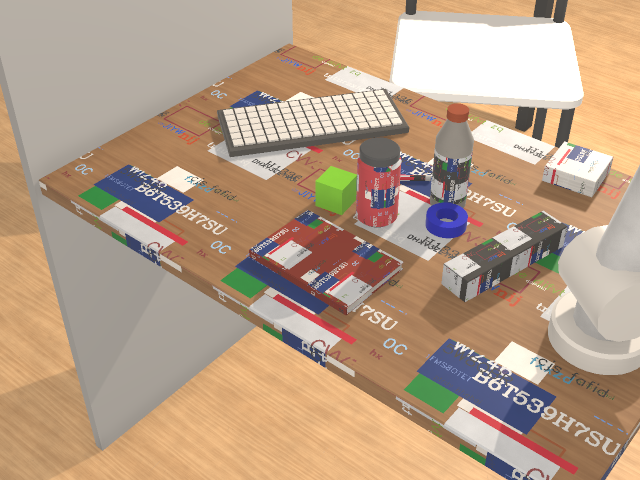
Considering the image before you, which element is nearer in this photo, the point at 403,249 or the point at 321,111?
the point at 403,249

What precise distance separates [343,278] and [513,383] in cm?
26.1

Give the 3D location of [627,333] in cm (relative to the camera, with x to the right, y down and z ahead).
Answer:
(35.5, 10.8, 100.6)

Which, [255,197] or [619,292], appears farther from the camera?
[255,197]

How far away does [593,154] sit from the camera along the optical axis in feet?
4.430

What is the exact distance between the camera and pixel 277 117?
145.8 centimetres

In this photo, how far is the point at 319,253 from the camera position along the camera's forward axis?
119.3cm

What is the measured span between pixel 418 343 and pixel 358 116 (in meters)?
0.512

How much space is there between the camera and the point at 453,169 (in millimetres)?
1234

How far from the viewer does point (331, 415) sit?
1.839 m

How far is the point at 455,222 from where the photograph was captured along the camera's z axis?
4.053 ft

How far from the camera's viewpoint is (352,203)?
1300mm

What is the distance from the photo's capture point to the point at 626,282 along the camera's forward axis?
3.150ft

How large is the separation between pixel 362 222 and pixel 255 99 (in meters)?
0.399

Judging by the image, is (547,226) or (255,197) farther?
(255,197)

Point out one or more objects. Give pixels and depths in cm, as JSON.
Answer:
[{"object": "block", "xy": [335, 190], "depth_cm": 125.8}]

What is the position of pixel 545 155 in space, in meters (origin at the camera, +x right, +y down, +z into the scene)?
(0.362, -0.136, 1.399)

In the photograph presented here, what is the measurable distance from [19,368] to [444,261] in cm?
115.1
